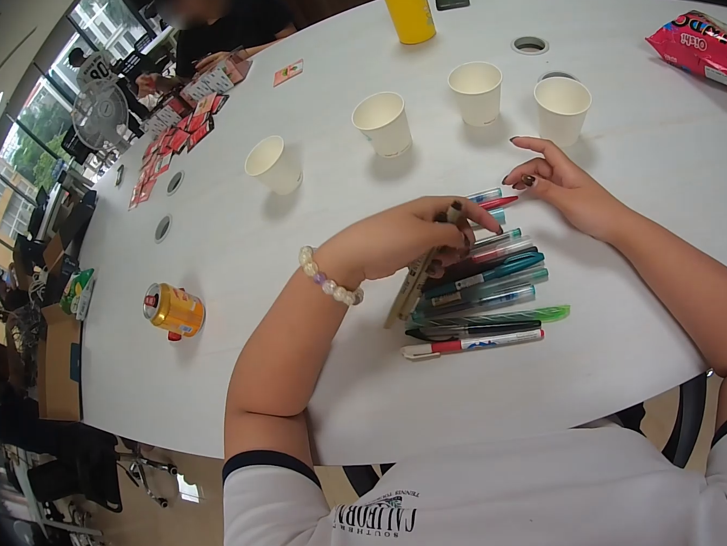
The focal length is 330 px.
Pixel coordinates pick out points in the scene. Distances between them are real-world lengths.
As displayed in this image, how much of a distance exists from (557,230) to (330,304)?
247 millimetres

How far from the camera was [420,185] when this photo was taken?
1.322 ft

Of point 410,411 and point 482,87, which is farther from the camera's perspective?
point 482,87

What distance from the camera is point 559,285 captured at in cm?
29.4

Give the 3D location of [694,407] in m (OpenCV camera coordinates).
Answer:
(0.467, 0.219, 0.273)

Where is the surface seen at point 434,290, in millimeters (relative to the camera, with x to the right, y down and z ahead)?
(73, 19, 339)

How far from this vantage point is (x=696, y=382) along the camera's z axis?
275 millimetres

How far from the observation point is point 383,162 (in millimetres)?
431

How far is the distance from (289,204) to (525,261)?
1.091 ft

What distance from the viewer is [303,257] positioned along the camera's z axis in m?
0.27

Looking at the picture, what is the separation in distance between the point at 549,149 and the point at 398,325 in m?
0.24

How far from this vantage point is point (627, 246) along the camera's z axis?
24.4 centimetres

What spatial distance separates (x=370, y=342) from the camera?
1.170 ft

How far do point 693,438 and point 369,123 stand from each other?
675 millimetres

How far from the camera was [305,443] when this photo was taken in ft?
1.05

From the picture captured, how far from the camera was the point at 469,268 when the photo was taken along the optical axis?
1.092 ft

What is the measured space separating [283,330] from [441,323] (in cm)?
15.6

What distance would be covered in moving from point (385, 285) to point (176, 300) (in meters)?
0.30

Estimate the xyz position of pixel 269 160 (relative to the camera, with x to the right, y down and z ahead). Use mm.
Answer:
(-134, -149, 426)
